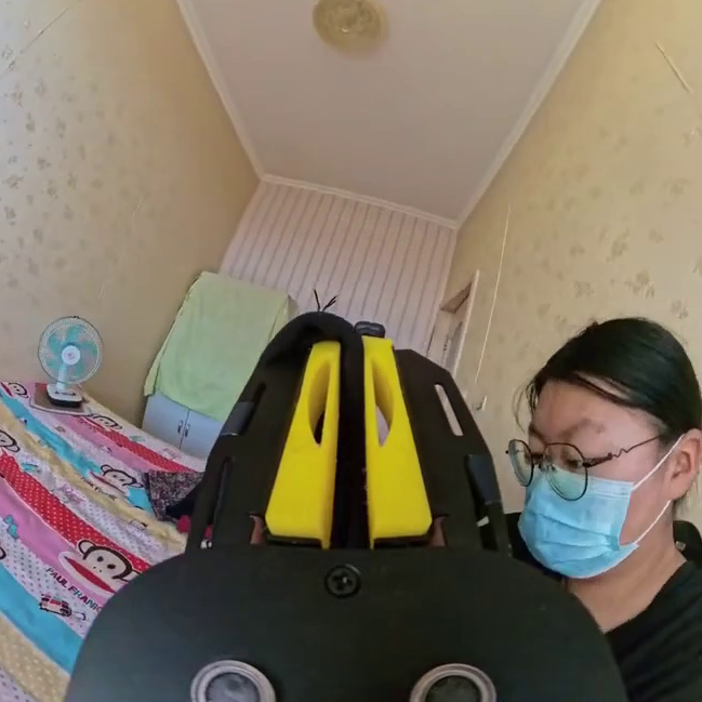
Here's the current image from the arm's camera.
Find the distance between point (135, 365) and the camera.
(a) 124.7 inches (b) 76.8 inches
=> (b) 76.8 inches
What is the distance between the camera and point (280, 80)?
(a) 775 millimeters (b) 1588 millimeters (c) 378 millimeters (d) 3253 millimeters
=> (b) 1588 millimeters
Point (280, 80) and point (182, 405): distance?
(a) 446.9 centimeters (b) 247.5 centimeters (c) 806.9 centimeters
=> (b) 247.5 centimeters
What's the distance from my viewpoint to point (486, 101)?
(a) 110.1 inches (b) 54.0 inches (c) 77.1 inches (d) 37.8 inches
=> (b) 54.0 inches
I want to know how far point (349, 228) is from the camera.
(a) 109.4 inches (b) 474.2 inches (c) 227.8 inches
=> (a) 109.4 inches
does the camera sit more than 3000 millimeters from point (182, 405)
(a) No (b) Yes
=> (a) No
